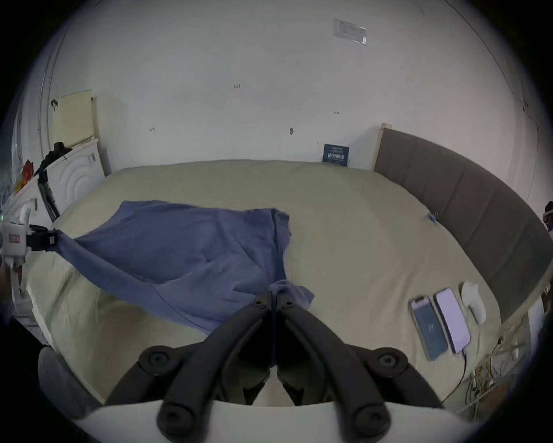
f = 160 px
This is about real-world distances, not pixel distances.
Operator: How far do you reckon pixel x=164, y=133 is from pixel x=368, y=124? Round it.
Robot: The real-world distance between pixel x=164, y=133 and pixel x=368, y=124 is approximately 138 centimetres.
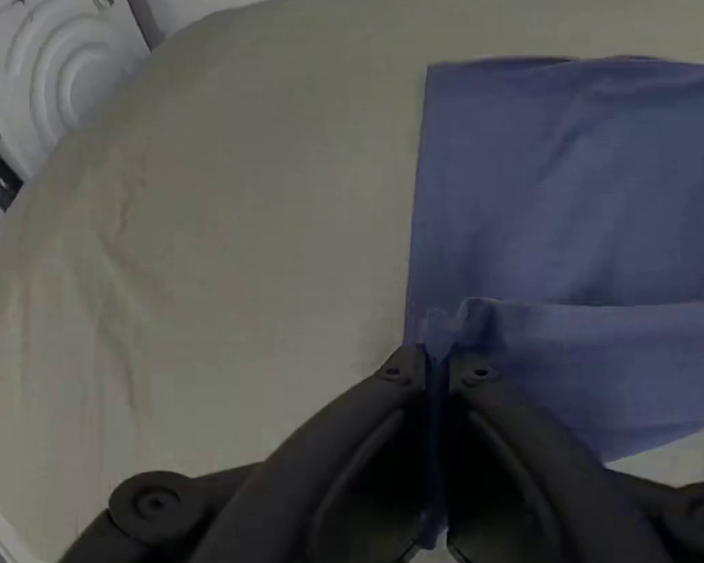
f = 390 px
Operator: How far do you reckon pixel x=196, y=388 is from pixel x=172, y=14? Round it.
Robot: The real-world distance between pixel x=196, y=388 and pixel x=172, y=14 is approximately 121 centimetres.
